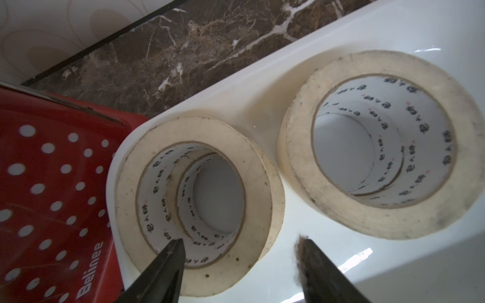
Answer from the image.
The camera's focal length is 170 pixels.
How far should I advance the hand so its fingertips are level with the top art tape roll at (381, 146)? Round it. about 8 cm
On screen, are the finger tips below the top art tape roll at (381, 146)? yes
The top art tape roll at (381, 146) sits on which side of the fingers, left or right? right
